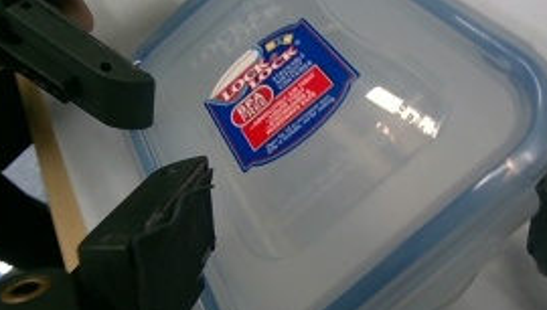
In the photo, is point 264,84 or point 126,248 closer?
point 126,248

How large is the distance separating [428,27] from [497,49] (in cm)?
1.8

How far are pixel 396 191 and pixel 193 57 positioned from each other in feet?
0.266

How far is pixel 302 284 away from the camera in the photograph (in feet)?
0.293

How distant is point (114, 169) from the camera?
0.722ft

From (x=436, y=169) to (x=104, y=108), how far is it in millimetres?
87

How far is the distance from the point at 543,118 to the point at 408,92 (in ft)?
0.093

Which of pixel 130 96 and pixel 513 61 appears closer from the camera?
pixel 513 61

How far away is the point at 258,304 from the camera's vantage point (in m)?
0.093

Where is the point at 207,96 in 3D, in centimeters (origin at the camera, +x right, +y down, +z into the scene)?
(-1.8, -1.6, 12.8)

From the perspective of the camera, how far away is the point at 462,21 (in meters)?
0.096

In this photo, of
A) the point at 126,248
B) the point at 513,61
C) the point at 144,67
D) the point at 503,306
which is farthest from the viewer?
the point at 144,67

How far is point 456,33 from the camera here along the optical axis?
3.74 inches

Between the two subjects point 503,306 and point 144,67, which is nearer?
point 503,306

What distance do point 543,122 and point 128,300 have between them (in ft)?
0.255

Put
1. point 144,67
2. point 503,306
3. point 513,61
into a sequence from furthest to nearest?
point 144,67
point 503,306
point 513,61

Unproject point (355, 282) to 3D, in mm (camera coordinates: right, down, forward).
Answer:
(16, 25, 84)

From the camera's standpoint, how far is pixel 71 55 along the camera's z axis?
119 mm

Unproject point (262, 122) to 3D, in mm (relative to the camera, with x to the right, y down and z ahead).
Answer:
(-2, -8, 112)

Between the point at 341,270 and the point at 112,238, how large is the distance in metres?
0.043

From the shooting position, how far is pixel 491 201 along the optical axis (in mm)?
79

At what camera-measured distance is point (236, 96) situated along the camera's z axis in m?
0.121

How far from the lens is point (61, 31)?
0.124m
